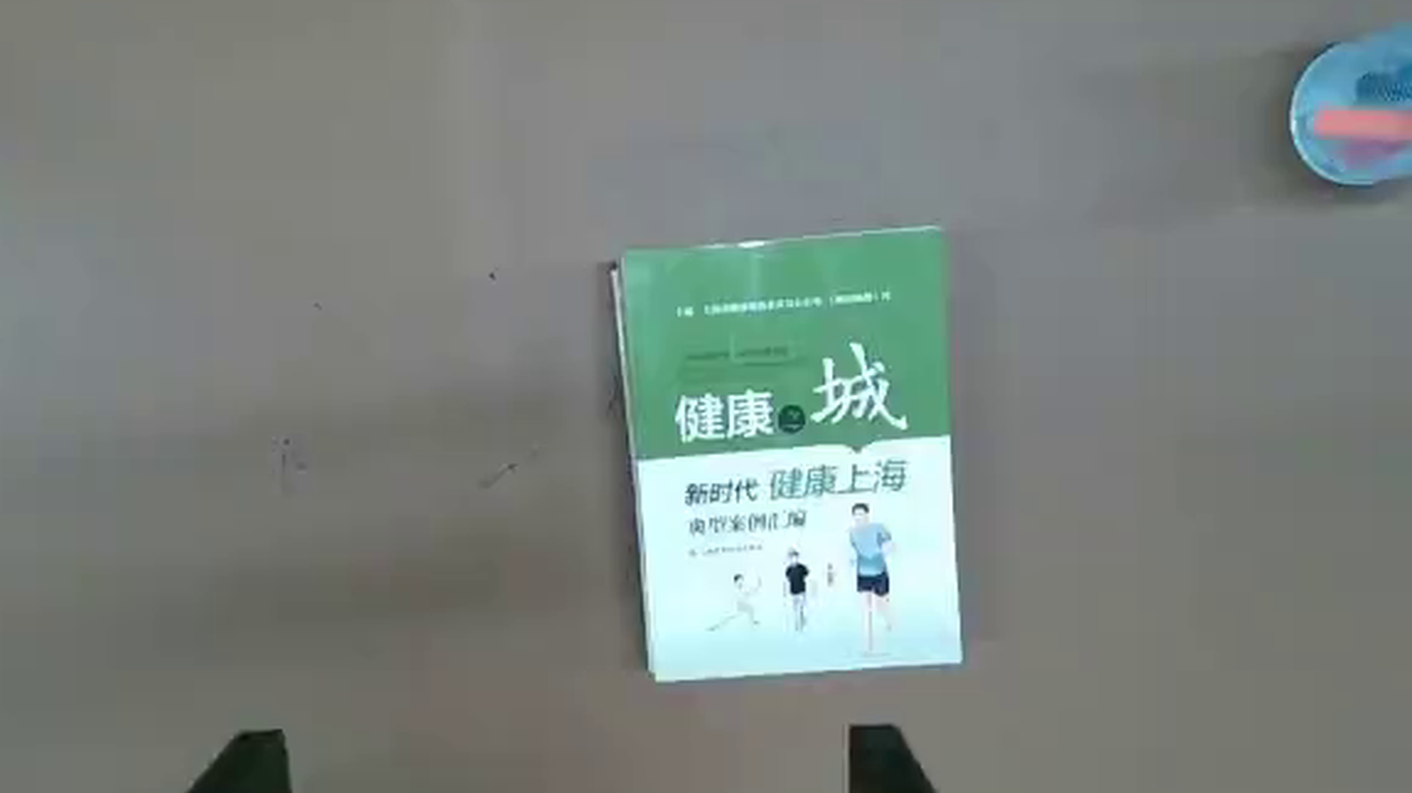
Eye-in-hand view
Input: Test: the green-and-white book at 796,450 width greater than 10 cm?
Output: yes
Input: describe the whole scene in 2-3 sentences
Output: A book with a green and white cover and Chinese text lies on a plain grey-brown surface with a few dark marks. A round blue container with a pinkish-red item in it is cut off at the upper right edge. Two dark gripper tips show along the bottom of the view.
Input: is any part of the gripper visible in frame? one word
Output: Yes
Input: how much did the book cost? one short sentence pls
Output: I can't tell the book's price from this photo.
